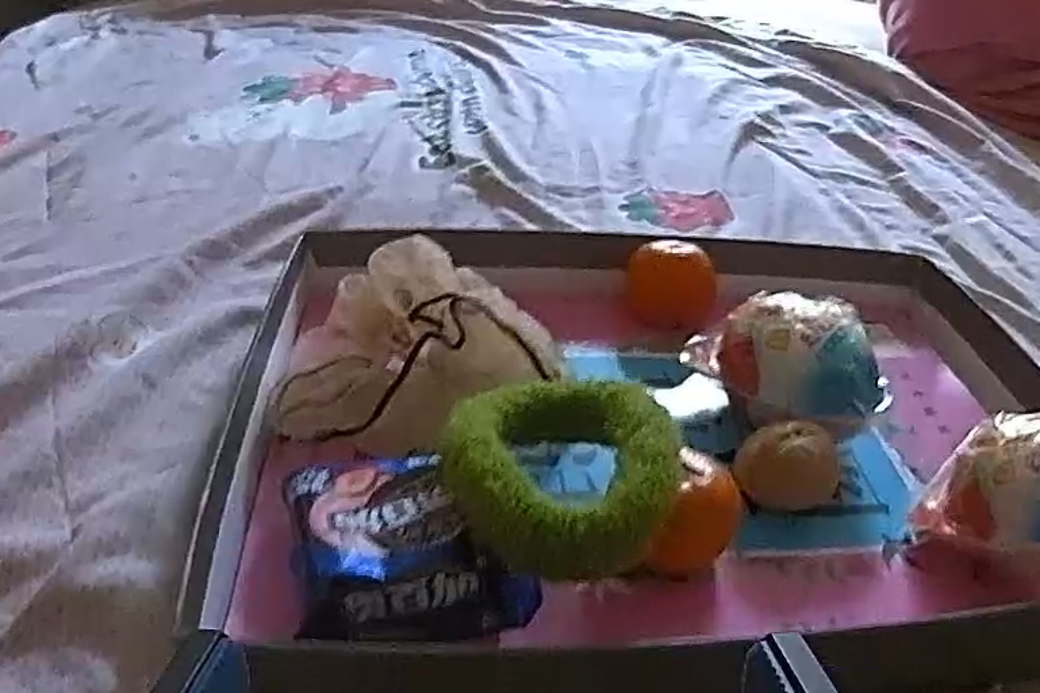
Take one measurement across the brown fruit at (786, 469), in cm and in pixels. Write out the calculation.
Actual size ≈ 2.8 cm
Opposite edges: (784, 421), (789, 510)
Size in the image = √((789 − 784)² + (510 − 421)²) = 89 px
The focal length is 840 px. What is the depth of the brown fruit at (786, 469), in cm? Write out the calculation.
Depth = focal length × actual size / size in the image = 840 × 2.8 / 89 = 26.4 cm
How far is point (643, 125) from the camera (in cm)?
55.9
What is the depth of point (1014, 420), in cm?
22.2
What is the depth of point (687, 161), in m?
0.517
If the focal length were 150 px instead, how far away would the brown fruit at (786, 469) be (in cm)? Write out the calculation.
Depth = focal length × actual size / size in the image = 150 × 2.8 / 89 = 4.7 cm
